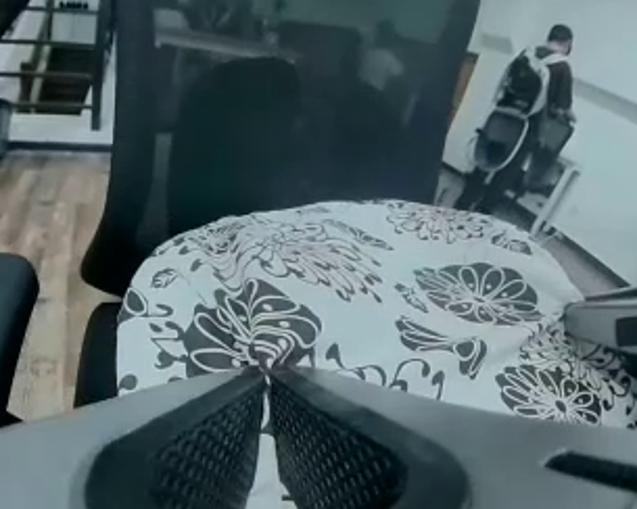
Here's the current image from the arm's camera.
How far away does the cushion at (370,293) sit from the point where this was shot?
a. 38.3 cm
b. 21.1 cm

b. 21.1 cm

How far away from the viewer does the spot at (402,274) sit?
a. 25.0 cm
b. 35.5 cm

a. 25.0 cm

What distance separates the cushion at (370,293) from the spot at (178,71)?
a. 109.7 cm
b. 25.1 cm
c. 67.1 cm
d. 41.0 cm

b. 25.1 cm

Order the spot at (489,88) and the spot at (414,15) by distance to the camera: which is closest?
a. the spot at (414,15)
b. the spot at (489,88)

a. the spot at (414,15)

